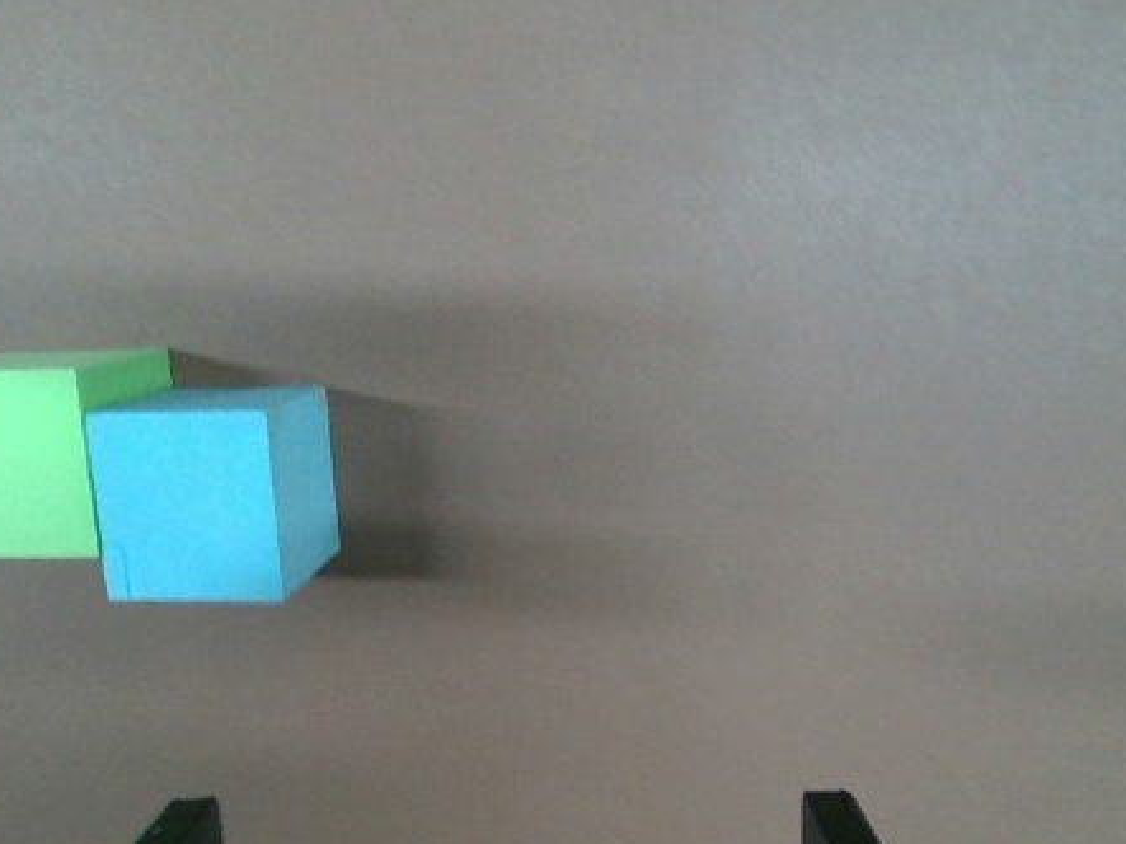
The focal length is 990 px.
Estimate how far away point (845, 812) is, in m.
0.139
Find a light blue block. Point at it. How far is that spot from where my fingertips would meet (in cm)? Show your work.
Where the fingertips would meet: at (515, 807), depth ≈ 16.4 cm
Light blue block: at (214, 494), depth ≈ 29.7 cm
Ahead = object depth - fingertip depth = 29.7 - 16.4 = 13.3 cm
Right of the fingertips ≈ -10.0 cm
Down from the fingertips ≈ -4.6 cm
Distance = sqrt(ahead^2 + right^2 + down^2) = sqrt(13.3^2 + (-10.0)^2 + (-4.6)^2) = 17.3 cm
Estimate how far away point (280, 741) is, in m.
0.382
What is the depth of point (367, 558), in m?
0.363
